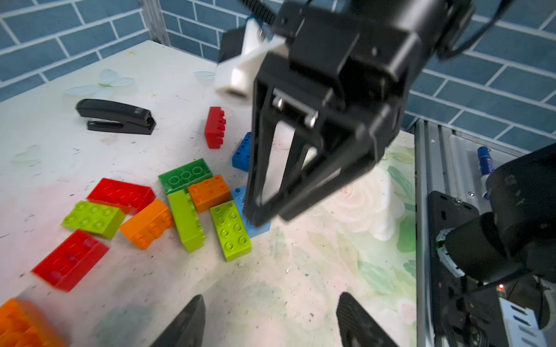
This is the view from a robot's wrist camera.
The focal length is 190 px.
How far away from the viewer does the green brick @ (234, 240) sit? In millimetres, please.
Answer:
Approximately 224 millimetres
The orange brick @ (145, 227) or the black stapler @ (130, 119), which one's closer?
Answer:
The orange brick
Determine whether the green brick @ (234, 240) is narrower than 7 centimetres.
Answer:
Yes
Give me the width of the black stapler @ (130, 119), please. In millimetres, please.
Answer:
Approximately 45 millimetres
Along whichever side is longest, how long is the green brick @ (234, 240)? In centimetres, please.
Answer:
Approximately 6.3 centimetres
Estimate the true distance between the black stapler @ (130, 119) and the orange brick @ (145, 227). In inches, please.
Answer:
Approximately 7.5 inches
